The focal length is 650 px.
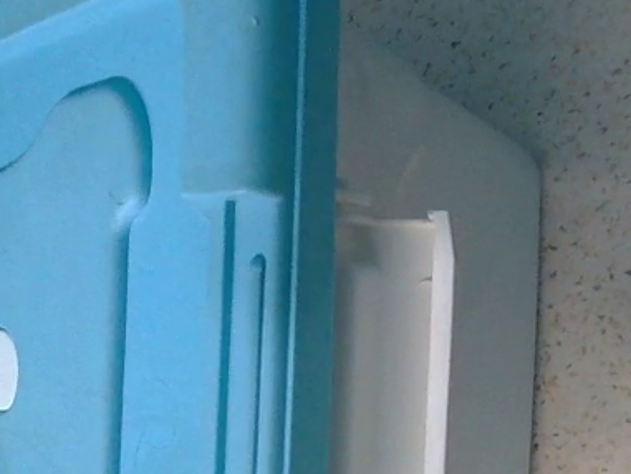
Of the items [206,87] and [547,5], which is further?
[547,5]

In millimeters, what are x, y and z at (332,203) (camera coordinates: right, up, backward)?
(4, 7, -131)

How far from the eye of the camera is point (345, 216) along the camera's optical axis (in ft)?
0.474

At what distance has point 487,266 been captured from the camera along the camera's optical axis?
8.70 inches

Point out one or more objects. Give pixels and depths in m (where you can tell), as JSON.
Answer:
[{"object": "white side handle", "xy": [431, 415]}, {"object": "lid", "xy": [58, 199], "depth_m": 0.181}]

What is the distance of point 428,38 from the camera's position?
0.319 meters

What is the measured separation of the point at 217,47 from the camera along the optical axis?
131 millimetres

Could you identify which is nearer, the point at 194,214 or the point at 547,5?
the point at 194,214

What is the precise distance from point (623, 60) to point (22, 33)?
0.700 ft

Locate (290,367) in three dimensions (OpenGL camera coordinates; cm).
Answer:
(-0.5, -2.5, -12.4)

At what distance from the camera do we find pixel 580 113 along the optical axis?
26.2 centimetres

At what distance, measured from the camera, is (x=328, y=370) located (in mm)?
129

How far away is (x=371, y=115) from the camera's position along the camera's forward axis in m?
0.167

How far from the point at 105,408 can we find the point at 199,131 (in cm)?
7.4

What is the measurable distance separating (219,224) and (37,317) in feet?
0.276

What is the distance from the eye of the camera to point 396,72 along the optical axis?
181 millimetres

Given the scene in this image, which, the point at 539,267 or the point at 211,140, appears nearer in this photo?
the point at 211,140
